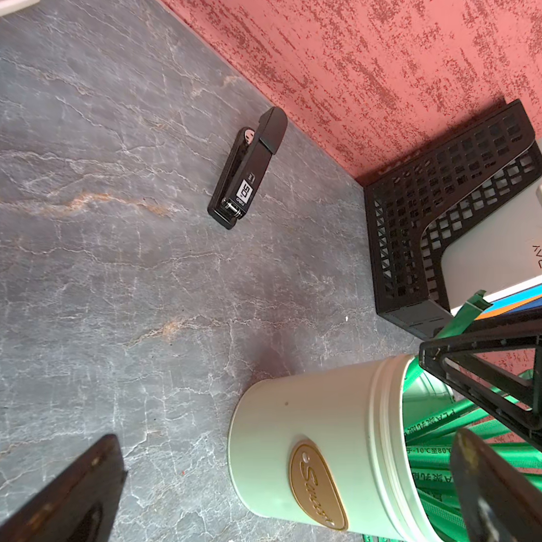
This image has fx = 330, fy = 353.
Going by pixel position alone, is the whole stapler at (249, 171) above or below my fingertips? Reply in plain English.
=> In the shot, the whole stapler at (249, 171) is above the fingertips.
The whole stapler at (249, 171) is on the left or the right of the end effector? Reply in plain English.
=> The answer is left.
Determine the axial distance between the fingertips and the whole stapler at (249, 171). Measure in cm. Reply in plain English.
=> Around 28.3 cm forward.
